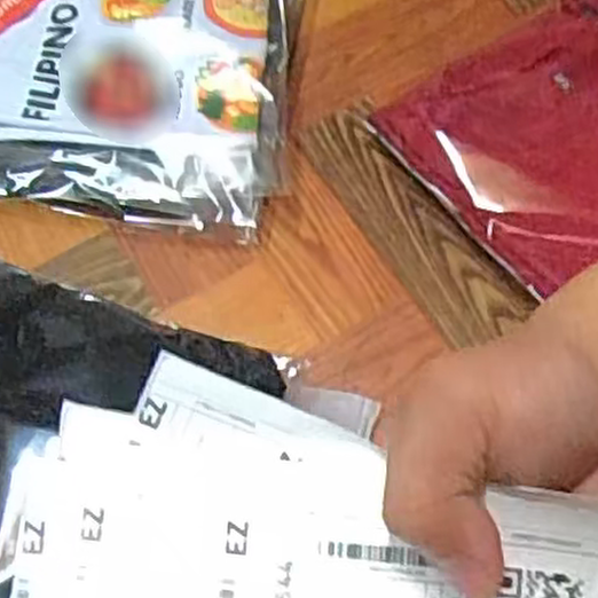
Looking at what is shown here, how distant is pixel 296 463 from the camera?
10.00 inches

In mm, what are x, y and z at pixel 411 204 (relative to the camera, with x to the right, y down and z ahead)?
(74, -63, 596)

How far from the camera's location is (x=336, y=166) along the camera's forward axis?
0.603m

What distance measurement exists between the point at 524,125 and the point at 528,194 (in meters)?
0.054

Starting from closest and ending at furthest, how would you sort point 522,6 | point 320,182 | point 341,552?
point 341,552, point 320,182, point 522,6

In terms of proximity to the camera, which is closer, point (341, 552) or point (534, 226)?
point (341, 552)

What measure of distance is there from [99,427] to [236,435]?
3.9cm

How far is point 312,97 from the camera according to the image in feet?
2.017

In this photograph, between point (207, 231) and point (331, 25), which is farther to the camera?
point (331, 25)

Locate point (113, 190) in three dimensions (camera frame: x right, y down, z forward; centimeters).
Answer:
(-11.3, -6.6, 54.4)

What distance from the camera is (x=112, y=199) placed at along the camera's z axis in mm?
546

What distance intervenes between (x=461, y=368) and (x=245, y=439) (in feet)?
0.208

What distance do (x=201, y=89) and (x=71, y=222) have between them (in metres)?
0.117

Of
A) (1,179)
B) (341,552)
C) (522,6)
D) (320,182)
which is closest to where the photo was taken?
(341,552)

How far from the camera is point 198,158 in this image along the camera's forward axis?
54.6 cm

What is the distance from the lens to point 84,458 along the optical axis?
0.254m

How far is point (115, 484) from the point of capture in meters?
0.255

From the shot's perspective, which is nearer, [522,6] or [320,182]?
[320,182]

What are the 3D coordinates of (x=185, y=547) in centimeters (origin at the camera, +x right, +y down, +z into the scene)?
(-3.2, 6.9, 25.3)

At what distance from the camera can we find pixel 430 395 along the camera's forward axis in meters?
0.237

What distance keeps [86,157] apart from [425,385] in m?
0.364

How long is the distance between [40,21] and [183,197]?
0.532 ft

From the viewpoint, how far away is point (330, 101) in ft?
2.029
